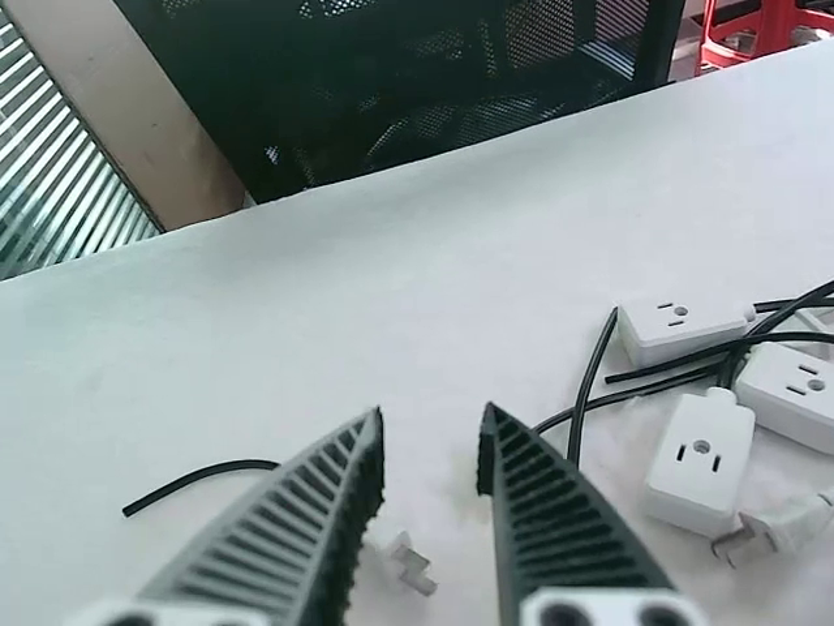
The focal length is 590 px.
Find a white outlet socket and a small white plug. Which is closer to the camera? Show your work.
White outlet socket: at (661, 329), depth ≈ 26.1 cm
Small white plug: at (786, 528), depth ≈ 19.0 cm
Compare the depths: 19.0 < 26.1
Closer: small white plug
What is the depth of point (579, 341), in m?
0.29
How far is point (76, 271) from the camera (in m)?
0.49
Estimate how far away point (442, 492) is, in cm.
25.2
